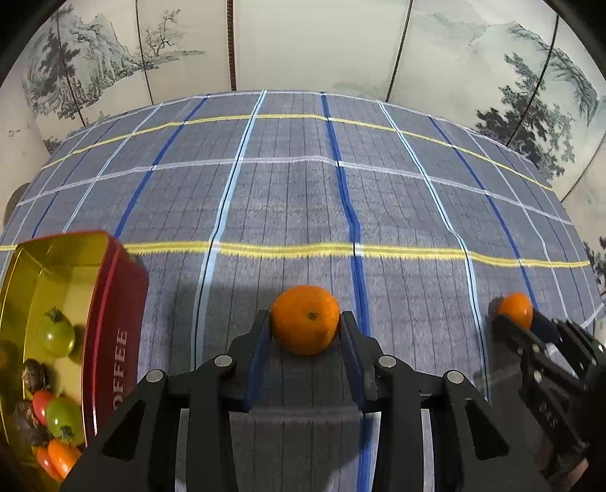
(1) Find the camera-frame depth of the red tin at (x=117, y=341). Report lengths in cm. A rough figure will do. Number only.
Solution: 10
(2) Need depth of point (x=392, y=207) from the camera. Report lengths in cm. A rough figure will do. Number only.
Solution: 19
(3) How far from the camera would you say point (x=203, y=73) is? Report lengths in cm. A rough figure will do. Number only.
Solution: 54
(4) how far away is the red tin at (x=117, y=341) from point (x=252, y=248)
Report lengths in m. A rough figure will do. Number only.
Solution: 0.11
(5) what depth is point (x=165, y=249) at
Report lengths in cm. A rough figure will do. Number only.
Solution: 16
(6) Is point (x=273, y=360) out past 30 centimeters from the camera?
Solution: no
